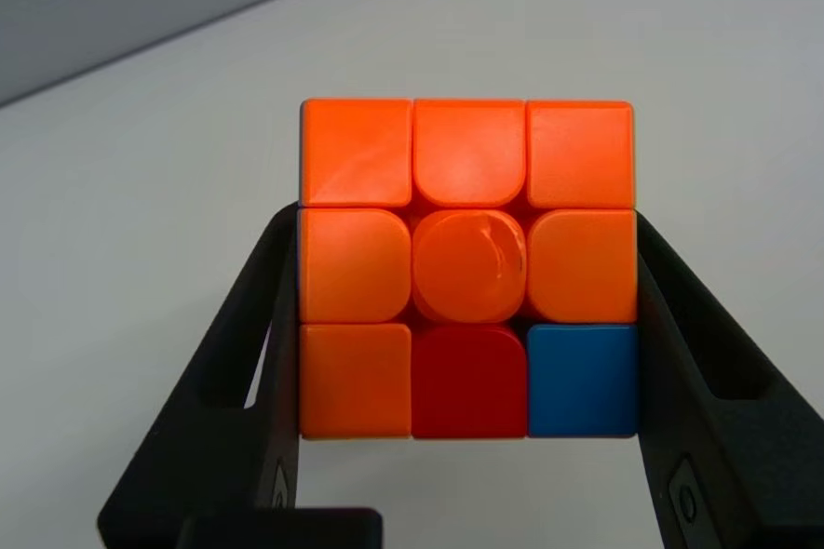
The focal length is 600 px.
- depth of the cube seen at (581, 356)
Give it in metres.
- 0.10 metres
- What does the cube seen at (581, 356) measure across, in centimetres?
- 2 centimetres
